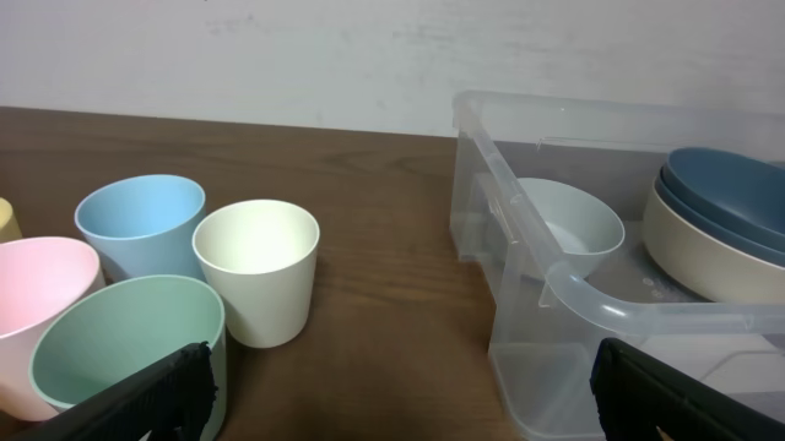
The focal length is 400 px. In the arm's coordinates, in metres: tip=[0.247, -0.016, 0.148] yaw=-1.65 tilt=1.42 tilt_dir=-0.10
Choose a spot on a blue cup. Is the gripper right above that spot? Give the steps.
Blue cup: pixel (140, 214)
Going straight down, the gripper lands: below the image
Gap right in the image ≈ -0.179 m
Gap up in the image ≈ 0.185 m
Image right, in the arm's axes = (cos(yaw), sin(yaw)) = (cos(-1.65), sin(-1.65)) = (-0.079, -0.997)
Image up, in the arm's axes = (-sin(yaw), cos(yaw)) = (0.997, -0.079)
Move = gap right * image right + gap up * image up = -0.179 * (-0.079, -0.997) + 0.185 * (0.997, -0.079) = (0.199, 0.164) m
New position = tip + move = (0.247, -0.016) + (0.199, 0.164) = (0.446, 0.148) m
Length of the move = sqrt(0.199^2 + 0.164^2) = 0.258 m
Lined up (within 0.02 m)? 0.258 >= 0.02, so no
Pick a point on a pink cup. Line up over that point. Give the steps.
Pink cup: pixel (50, 265)
Going straight down, the gripper lands: below the image
Gap right in the image ≈ -0.195 m
Gap up in the image ≈ 0.119 m
Image right, in the arm's axes = (cos(yaw), sin(yaw)) = (cos(-1.65), sin(-1.65)) = (-0.079, -0.997)
Image up, in the arm's axes = (-sin(yaw), cos(yaw)) = (0.997, -0.079)
Move = gap right * image right + gap up * image up = -0.195 * (-0.079, -0.997) + 0.119 * (0.997, -0.079) = (0.134, 0.185) m
New position = tip + move = (0.247, -0.016) + (0.134, 0.185) = (0.381, 0.169) m
Length of the move = sqrt(0.134^2 + 0.185^2) = 0.228 m
Already lined up (within 0.02 m)? 0.228 >= 0.02, so no
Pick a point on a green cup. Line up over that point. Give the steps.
Green cup: pixel (151, 314)
Going straight down, the gripper lands: below the image
Gap right in the image ≈ -0.125 m
Gap up in the image ≈ 0.092 m
Image right, in the arm's axes = (cos(yaw), sin(yaw)) = (cos(-1.65), sin(-1.65)) = (-0.079, -0.997)
Image up, in the arm's axes = (-sin(yaw), cos(yaw)) = (0.997, -0.079)
Move = gap right * image right + gap up * image up = -0.125 * (-0.079, -0.997) + 0.092 * (0.997, -0.079) = (0.102, 0.117) m
New position = tip + move = (0.247, -0.016) + (0.102, 0.117) = (0.349, 0.101) m
Length of the move = sqrt(0.102^2 + 0.117^2) = 0.155 m
Already lined up (within 0.02 m)? 0.155 >= 0.02, so no
